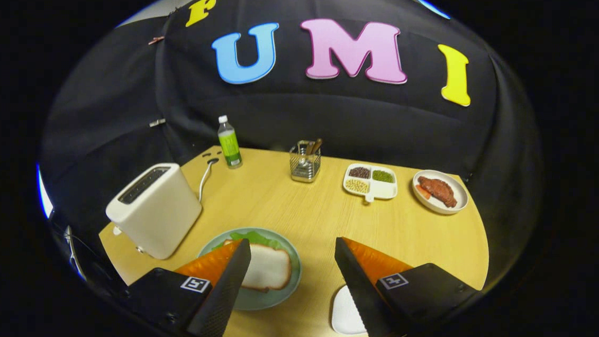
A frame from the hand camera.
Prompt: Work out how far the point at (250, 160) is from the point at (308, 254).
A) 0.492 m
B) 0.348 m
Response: A

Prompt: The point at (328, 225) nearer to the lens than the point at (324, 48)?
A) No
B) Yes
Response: B

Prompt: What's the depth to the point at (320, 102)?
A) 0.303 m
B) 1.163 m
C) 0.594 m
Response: C

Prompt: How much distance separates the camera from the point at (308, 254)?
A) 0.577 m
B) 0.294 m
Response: B

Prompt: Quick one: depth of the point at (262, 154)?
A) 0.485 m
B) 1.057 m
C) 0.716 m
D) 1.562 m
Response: C

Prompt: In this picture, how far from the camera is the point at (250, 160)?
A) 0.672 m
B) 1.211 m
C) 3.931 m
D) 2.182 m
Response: A

